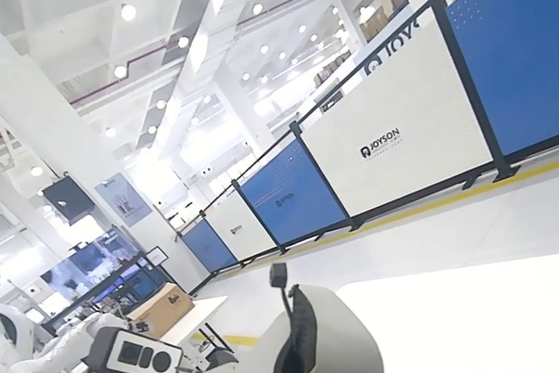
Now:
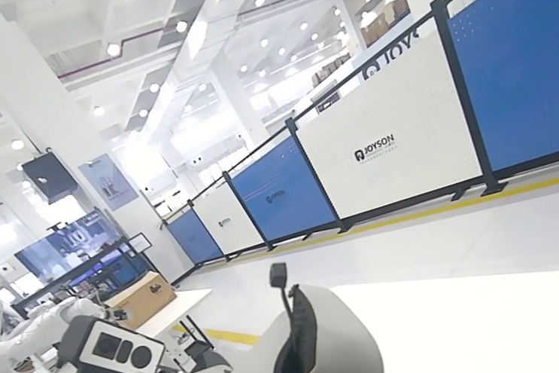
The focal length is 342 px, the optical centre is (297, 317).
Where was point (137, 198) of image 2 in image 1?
[151, 213]
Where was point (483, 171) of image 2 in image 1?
[493, 156]
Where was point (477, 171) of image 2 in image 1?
[487, 157]
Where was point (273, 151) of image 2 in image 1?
[280, 155]
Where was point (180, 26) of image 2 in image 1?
[182, 42]
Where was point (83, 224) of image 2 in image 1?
[102, 242]
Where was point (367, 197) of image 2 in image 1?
[376, 193]
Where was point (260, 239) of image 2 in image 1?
[273, 243]
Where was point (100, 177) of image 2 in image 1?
[115, 195]
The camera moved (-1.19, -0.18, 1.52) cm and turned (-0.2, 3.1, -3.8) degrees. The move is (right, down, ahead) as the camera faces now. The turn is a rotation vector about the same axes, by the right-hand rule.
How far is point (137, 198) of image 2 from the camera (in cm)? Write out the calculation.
Same point in image 1: (151, 213)
Lens distortion: small
With the camera's turn undone = (151, 213) rotated by (0.2, -3.1, 3.8) degrees = (136, 199)
Shift in x = 136 - 137 = -1 px, too small to triangulate
Depth by eye ≈ 476.8 cm
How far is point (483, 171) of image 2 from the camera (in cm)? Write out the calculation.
Same point in image 1: (493, 156)
Lens distortion: small
With the camera's turn undone = (493, 156) rotated by (0.2, -3.1, 3.8) degrees = (479, 172)
Shift in x = 479 - 483 = -4 px, too small to triangulate
Depth by eye ≈ 220.2 cm
